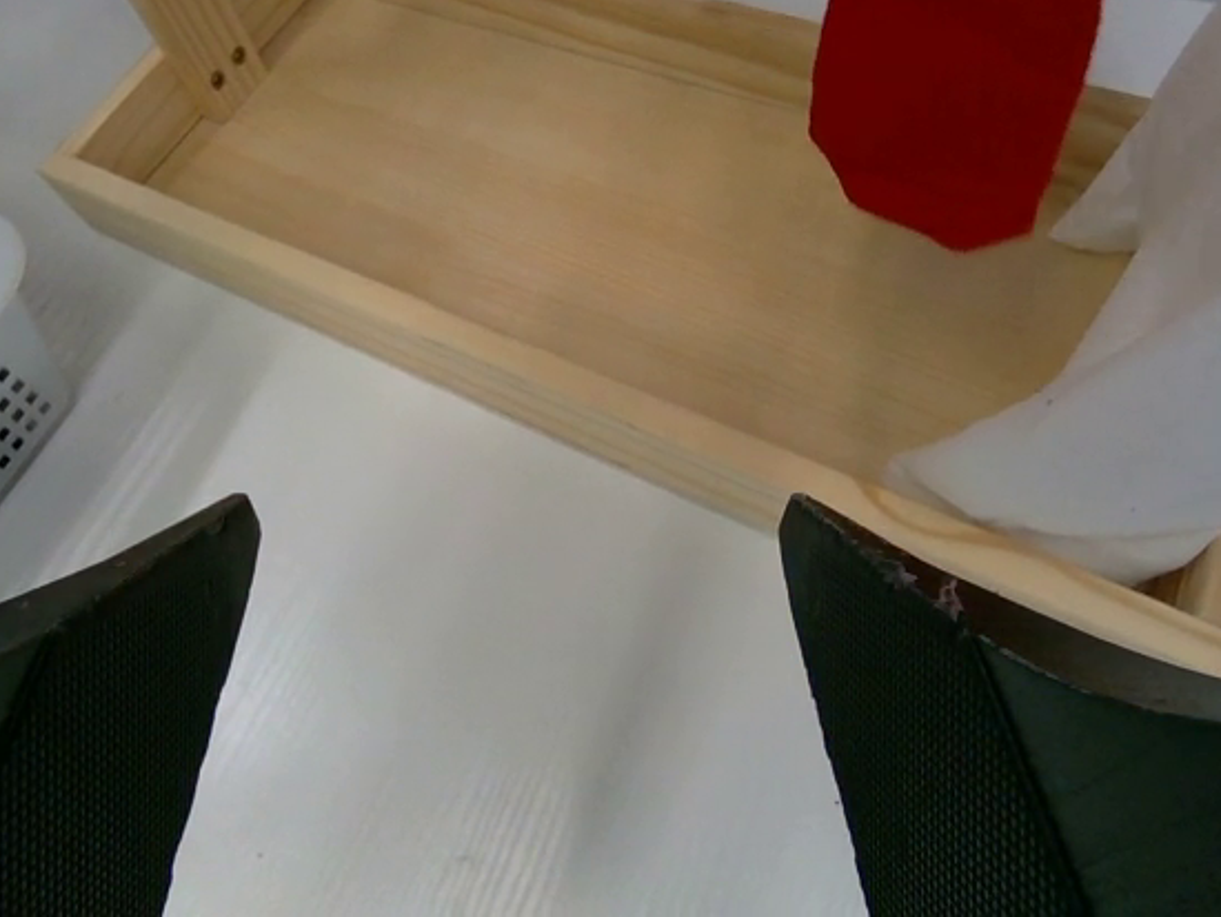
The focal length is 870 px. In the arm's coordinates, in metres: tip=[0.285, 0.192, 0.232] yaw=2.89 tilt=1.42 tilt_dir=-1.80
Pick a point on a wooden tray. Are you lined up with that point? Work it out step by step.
Wooden tray: pixel (560, 205)
Where the gripper would land if lowered straight down: (612, 732)
Offset right in the picture ≈ -0.014 m
Offset up in the picture ≈ 0.259 m
Picture right, in the arm's axes = (cos(yaw), sin(yaw)) = (cos(2.89), sin(2.89)) = (-0.969, 0.249)
Picture up, in the arm's axes = (-sin(yaw), cos(yaw)) = (-0.249, -0.969)
Move = offset right * picture right + offset up * picture up = -0.014 * (-0.969, 0.249) + 0.259 * (-0.249, -0.969) = (-0.051, -0.254) m
Target = tip + move = (0.285, 0.192) + (-0.051, -0.254) = (0.234, -0.062) m
Distance to move = sqrt((-0.051)^2 + (-0.254)^2) = 0.259 m
Lined up (within 0.02 m)? 0.259 >= 0.02, so no
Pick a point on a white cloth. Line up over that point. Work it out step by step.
White cloth: pixel (1157, 385)
Where the gripper would land if lowered straight down: (612, 732)
Offset right in the picture ≈ 0.136 m
Offset up in the picture ≈ 0.039 m
Picture right, in the arm's axes = (cos(yaw), sin(yaw)) = (cos(2.89), sin(2.89)) = (-0.969, 0.249)
Picture up, in the arm's axes = (-sin(yaw), cos(yaw)) = (-0.249, -0.969)
Move = offset right * picture right + offset up * picture up = 0.136 * (-0.969, 0.249) + 0.039 * (-0.249, -0.969) = (-0.141, -0.004) m
Target = tip + move = (0.285, 0.192) + (-0.141, -0.004) = (0.144, 0.188) m
Distance to move = sqrt((-0.141)^2 + (-0.004)^2) = 0.141 m
Lined up already (within 0.02 m)? 0.141 >= 0.02, so no
